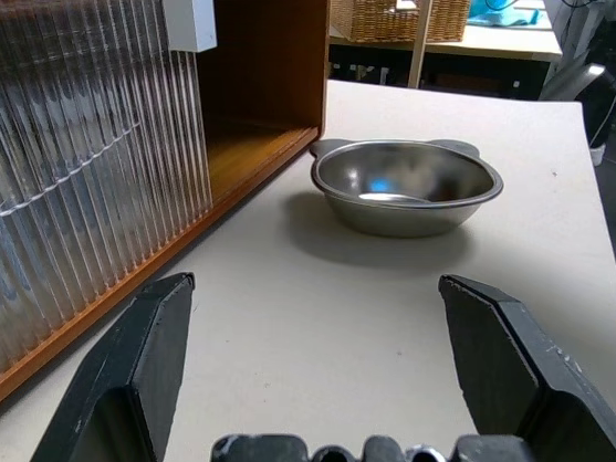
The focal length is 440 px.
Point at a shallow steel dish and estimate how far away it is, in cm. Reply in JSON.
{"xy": [407, 182], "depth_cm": 38.4}
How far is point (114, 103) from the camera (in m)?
0.237
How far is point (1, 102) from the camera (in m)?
0.185
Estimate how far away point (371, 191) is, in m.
0.390
